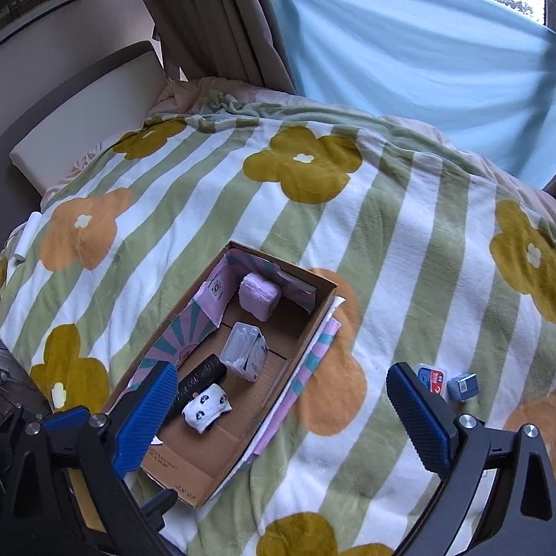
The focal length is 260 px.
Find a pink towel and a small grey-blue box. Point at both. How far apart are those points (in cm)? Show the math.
Pink towel: pixel (258, 296), depth ≈ 34.6 cm
Small grey-blue box: pixel (464, 386), depth ≈ 28.9 cm
Offset across the image ≈ 32.2 cm
Depth offset = 34.6 − 28.9 = 5.7 cm
Distance = √(offset across the image² + depth offset²) = √(32.2² + 5.7²) = 32.7 cm
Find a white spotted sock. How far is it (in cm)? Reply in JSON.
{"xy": [206, 406], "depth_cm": 30.5}
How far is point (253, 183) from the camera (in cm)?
49.2
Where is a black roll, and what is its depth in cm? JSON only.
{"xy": [199, 381], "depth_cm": 33.4}
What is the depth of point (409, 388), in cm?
8.6
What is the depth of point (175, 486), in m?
0.212
